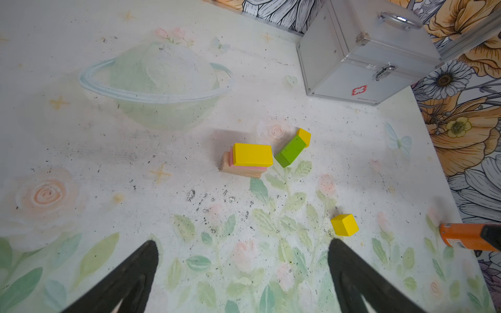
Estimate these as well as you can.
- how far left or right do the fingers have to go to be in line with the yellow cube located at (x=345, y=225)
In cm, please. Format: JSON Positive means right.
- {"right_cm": 19.4}
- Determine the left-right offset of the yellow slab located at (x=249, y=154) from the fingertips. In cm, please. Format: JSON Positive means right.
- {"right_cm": 1.1}
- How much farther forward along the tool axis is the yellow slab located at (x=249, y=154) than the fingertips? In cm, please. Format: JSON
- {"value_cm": 17.4}
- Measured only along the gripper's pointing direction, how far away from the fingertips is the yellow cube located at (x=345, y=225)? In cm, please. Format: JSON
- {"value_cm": 17.3}
